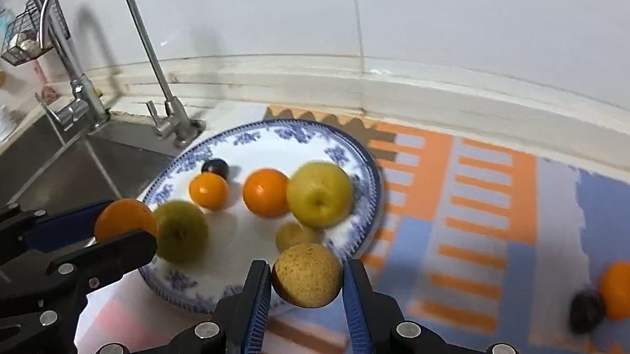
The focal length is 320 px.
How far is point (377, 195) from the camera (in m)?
0.242
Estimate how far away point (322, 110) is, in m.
0.359
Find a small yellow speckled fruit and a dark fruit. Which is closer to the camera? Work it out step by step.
Small yellow speckled fruit: pixel (305, 271), depth: about 11.2 cm
Dark fruit: pixel (218, 165), depth: about 29.0 cm
Depths: 11.2 < 29.0
Closer to the camera: small yellow speckled fruit
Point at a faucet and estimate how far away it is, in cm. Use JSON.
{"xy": [177, 122], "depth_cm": 38.4}
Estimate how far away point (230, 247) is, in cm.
24.2
